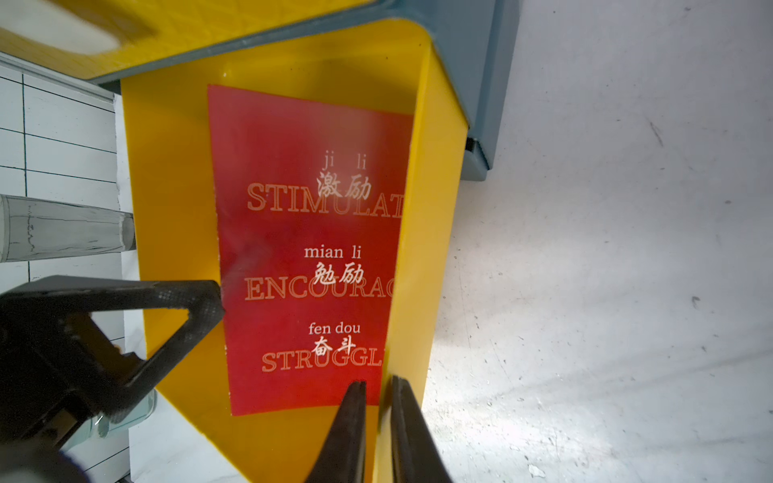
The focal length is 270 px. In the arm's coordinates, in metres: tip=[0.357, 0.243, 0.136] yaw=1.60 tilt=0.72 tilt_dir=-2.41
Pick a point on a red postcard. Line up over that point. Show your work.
Red postcard: at (310, 163)
Going straight down, the gripper lands at: (416, 363)
Error right in the picture ≈ -0.034 m
Error up in the picture ≈ 0.083 m
Picture right, in the arm's axes = (cos(yaw), sin(yaw)) = (cos(1.60), sin(1.60)) = (-0.029, 1.000)
Picture up, in the arm's axes = (-sin(yaw), cos(yaw)) = (-1.000, -0.029)
Move = error right · picture right + error up · picture up = -0.034 · (-0.029, 1.000) + 0.083 · (-1.000, -0.029) = (-0.082, -0.036) m
Goal = tip + move = (0.357, 0.243) + (-0.082, -0.036) = (0.275, 0.207) m
Length of the move = √((-0.082)² + (-0.036)²) = 0.090 m
Already lined up (within 0.02 m)? 0.090 ≥ 0.02, so no
